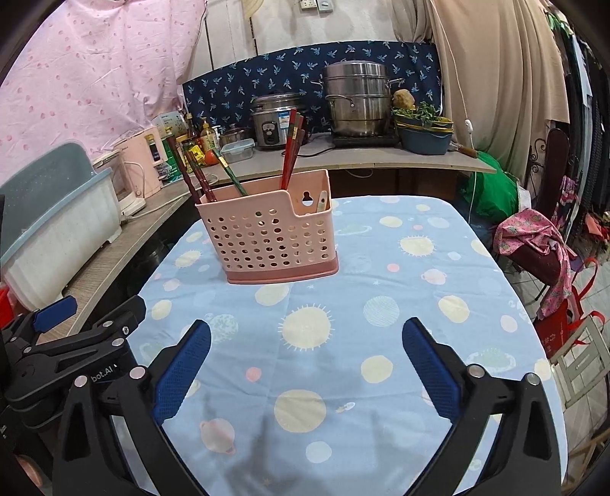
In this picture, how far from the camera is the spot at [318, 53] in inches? 34.4 in
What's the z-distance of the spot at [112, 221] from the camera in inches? 17.4 in
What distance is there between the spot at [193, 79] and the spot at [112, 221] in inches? 42.9 in
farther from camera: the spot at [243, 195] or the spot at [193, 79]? the spot at [193, 79]
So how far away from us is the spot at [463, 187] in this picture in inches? 32.9 in
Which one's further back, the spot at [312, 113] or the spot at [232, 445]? the spot at [312, 113]
